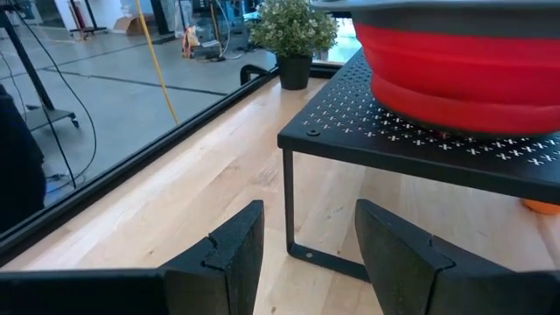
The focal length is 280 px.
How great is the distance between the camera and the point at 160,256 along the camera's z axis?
279 mm

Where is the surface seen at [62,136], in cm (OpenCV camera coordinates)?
(-182.4, -19.5, 232.4)

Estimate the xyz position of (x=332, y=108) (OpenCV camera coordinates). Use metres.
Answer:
(0.041, -0.042, 0.233)

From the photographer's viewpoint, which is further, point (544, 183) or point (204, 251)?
point (544, 183)

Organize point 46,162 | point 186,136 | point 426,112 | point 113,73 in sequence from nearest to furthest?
point 426,112, point 186,136, point 46,162, point 113,73

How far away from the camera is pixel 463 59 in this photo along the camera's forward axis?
14.2 centimetres

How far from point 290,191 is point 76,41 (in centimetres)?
671.4

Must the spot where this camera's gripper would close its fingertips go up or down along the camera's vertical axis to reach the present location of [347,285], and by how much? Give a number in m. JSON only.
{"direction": "down", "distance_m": 0.092}

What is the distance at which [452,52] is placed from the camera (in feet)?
0.47

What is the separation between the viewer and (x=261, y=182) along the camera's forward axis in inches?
14.93

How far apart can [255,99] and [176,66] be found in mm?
3993

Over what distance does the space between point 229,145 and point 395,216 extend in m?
0.40

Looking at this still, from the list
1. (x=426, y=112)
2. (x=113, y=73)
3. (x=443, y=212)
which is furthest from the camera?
(x=113, y=73)

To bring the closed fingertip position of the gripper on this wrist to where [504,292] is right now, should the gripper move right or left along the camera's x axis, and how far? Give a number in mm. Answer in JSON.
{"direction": "right", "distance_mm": 24}

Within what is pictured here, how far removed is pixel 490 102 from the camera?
0.515ft

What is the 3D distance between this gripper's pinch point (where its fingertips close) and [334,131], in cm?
10.4

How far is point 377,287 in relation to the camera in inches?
3.40

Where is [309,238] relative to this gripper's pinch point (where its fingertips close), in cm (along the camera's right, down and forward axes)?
(1.8, 6.2, 18.6)

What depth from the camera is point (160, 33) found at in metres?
5.42

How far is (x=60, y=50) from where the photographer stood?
4.96 metres

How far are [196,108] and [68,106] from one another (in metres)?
1.31

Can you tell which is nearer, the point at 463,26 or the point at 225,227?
the point at 225,227

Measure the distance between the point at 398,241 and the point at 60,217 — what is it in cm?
37.9

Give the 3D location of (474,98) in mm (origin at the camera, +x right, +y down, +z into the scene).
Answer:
(108, -35, 158)

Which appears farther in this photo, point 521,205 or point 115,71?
point 115,71

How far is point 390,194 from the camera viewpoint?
1.148 ft

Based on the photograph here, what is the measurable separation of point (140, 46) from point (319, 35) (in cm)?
556.3
